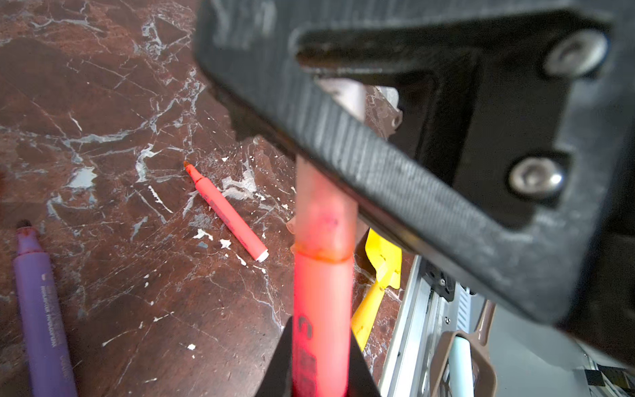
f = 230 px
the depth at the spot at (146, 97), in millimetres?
From where the picture was taken, the spot at (146, 97) is about 249 millimetres away.
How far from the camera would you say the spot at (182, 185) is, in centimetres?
Seen from the camera, the spot at (182, 185) lies at a depth of 23.1 centimetres.
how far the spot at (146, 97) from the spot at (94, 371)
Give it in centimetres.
The actual distance between the spot at (146, 97) and the spot at (94, 371) is close to 23.5 centimetres.
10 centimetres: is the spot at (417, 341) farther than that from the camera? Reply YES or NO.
YES
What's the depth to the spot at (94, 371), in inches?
Along the camera's viewing axis, the spot at (94, 371) is 6.0 inches out.
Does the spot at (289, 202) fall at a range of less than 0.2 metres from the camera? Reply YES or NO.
NO
